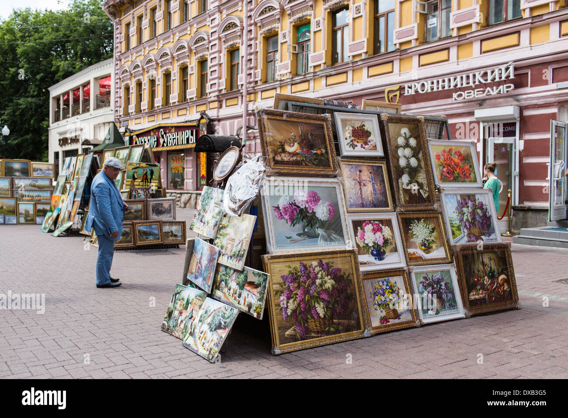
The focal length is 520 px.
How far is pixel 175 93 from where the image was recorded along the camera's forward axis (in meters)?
25.8

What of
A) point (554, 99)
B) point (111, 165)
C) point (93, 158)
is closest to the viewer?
point (111, 165)

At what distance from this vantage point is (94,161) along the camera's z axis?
1405 centimetres

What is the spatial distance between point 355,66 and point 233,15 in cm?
785

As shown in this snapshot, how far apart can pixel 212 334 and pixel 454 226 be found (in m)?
3.03

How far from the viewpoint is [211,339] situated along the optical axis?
4.43 metres

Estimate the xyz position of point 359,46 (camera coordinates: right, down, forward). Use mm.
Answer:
(2248, -4854, 15586)

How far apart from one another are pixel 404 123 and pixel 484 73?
7.69 meters

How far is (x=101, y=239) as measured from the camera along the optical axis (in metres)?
7.38

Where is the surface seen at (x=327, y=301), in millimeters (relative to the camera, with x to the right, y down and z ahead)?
(394, 839, 4742)

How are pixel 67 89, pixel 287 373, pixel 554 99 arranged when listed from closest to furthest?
pixel 287 373, pixel 554 99, pixel 67 89

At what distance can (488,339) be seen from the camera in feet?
16.1

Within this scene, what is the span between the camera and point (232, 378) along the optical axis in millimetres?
3908

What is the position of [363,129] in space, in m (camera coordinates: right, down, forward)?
(0.85, -0.85, 5.57)

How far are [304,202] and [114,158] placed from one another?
12.3 feet

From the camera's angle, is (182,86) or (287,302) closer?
(287,302)

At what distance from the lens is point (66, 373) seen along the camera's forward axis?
396 cm

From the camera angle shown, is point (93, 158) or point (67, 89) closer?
point (93, 158)

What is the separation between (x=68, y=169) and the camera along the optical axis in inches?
618

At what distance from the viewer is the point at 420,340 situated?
489 cm

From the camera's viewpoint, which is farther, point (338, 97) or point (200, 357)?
point (338, 97)

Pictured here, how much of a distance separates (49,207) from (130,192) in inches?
325

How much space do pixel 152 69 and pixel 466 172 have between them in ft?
80.5
